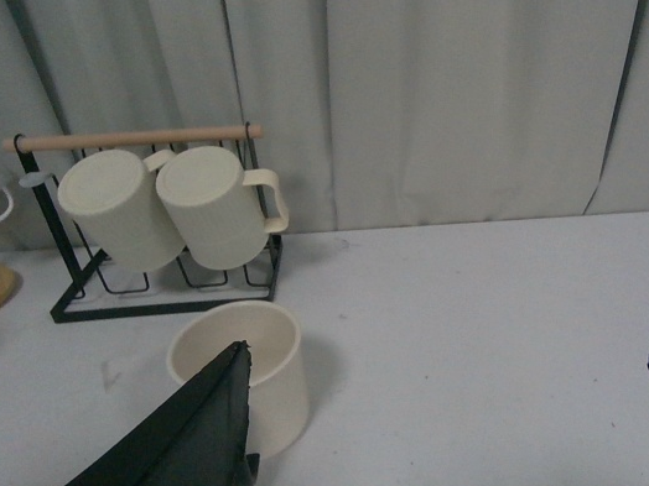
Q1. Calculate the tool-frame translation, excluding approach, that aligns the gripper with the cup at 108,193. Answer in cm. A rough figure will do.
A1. To center the cup at 108,193 on the tool axis, the gripper moves 25 centimetres left and 11 centimetres down.

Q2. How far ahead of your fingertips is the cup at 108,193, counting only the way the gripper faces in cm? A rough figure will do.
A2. The cup at 108,193 is 30 centimetres ahead.

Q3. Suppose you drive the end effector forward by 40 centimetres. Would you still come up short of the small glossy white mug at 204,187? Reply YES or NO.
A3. NO

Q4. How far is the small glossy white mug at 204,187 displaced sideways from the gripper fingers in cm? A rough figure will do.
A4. For the small glossy white mug at 204,187: 17 centimetres left.

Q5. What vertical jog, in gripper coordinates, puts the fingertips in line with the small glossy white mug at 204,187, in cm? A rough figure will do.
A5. The gripper's vertical error to the small glossy white mug at 204,187, expressed in its own frame, is 11 centimetres down.

